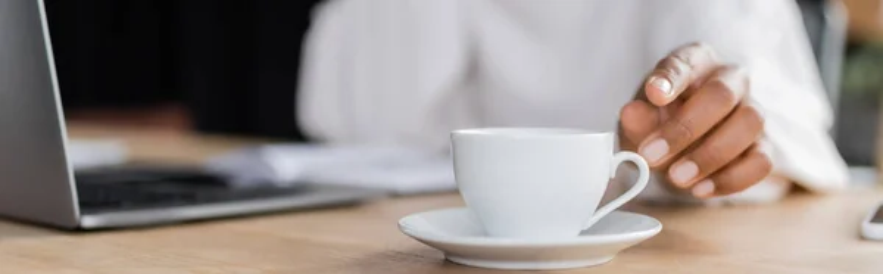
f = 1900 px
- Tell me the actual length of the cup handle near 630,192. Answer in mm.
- I'd say 49mm.
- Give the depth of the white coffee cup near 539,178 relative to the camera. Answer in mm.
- 1009mm or so.
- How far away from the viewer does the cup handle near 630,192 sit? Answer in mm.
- About 1040mm from the camera.
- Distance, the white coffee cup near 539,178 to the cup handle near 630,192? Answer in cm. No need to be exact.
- Roughly 6cm in a straight line.
